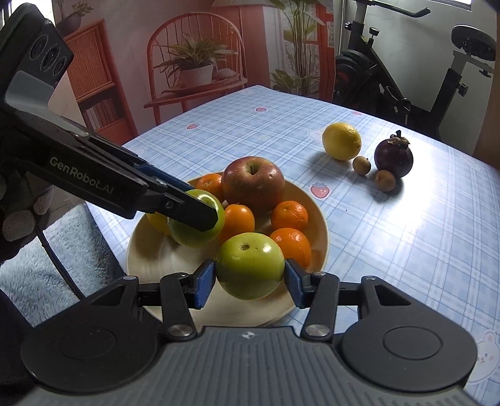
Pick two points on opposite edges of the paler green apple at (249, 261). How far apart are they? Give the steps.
True size ≈ 4.0 cm
Edges: (249, 232), (251, 300)
Apparent size = √((251 - 249)² + (300 - 232)²) = 68 px
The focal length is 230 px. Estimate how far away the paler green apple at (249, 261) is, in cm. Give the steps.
Depth = focal length · true size / apparent size = 230 · 4.0 / 68 = 13.5 cm
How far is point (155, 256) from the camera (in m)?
0.221
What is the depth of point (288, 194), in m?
0.250
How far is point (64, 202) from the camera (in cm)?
116.0
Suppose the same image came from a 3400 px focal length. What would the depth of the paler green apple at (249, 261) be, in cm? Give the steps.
Depth = focal length · true size / apparent size = 3400 · 4.0 / 68 = 200.0 cm
